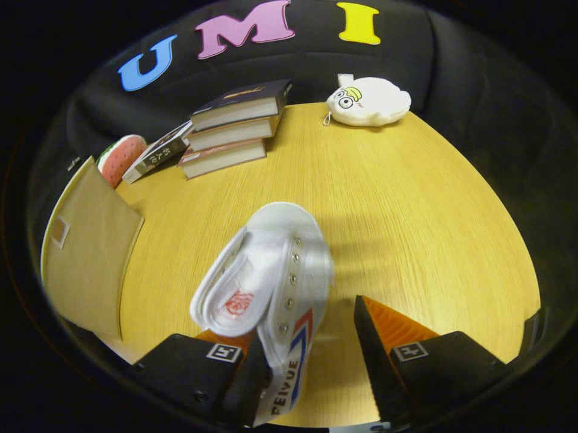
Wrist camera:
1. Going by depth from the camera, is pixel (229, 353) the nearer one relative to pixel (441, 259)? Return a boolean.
True
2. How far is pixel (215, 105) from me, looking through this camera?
11.4 inches.
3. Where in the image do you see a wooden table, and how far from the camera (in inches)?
(411, 210), 8.2 inches
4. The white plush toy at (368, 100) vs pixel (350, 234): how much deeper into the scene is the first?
3.6 inches.
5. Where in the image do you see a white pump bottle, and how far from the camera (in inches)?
No white pump bottle in view.
